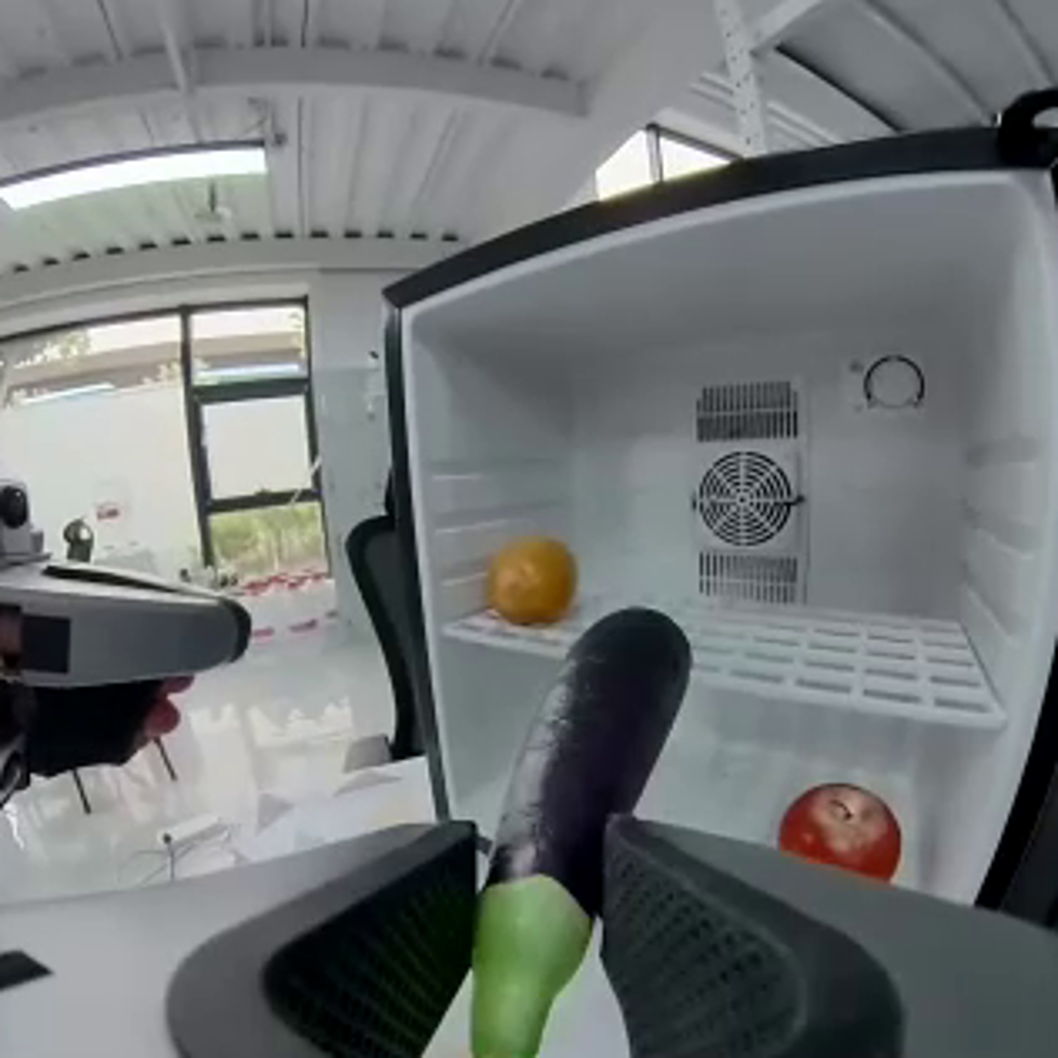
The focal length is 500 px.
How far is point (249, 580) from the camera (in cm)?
329.2
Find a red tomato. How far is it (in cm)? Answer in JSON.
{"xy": [838, 832], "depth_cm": 26.5}
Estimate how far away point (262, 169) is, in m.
1.68
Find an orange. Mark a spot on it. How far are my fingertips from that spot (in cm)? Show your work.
Where the fingertips would meet: at (511, 807), depth ≈ 10.7 cm
Orange: at (530, 577), depth ≈ 34.8 cm
Forward = object depth - fingertip depth = 34.8 - 10.7 = 24.1 cm
Right of the fingertips ≈ -0.1 cm
Down from the fingertips ≈ -4.7 cm
Total distance = sqrt(forward^2 + right^2 + down^2) = sqrt(24.1^2 + (-0.1)^2 + (-4.7)^2) = 24.6 cm
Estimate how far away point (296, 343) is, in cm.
332.1
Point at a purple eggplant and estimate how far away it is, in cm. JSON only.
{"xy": [594, 721], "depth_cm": 12.3}
